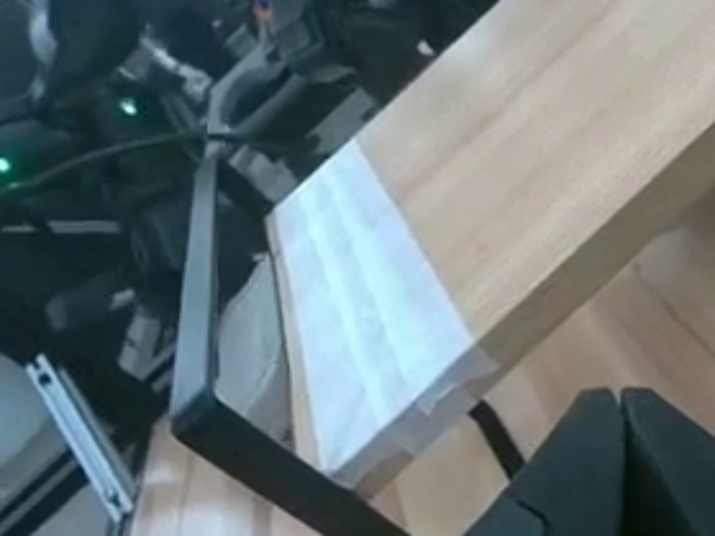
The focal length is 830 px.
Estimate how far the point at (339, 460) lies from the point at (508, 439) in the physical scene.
21.9 cm.
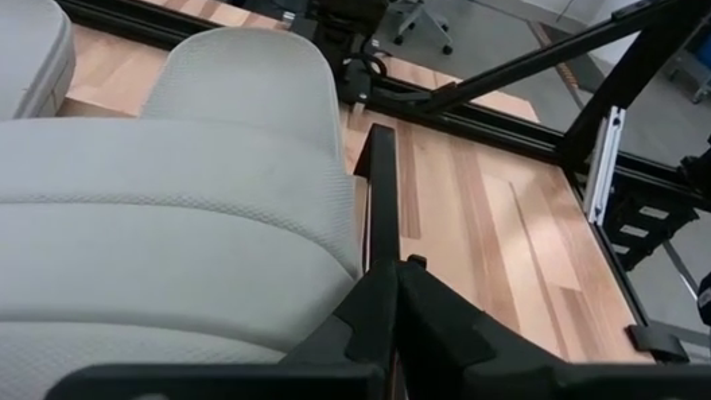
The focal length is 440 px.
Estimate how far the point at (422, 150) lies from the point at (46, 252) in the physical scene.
41.2 cm.
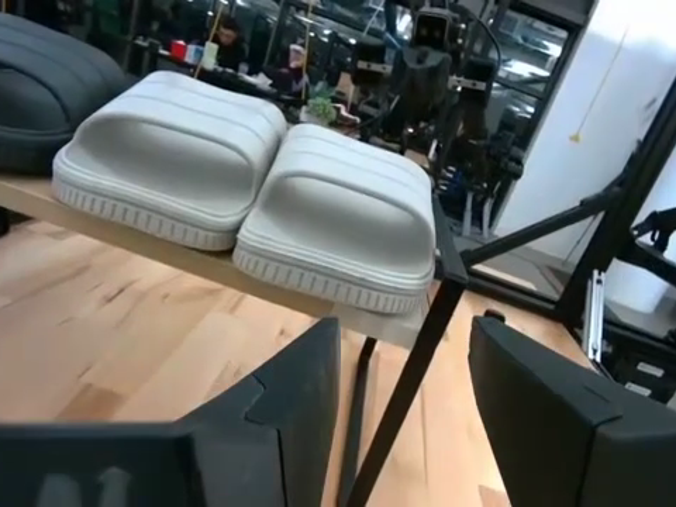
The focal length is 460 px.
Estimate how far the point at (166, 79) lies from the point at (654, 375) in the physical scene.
91.4 cm.
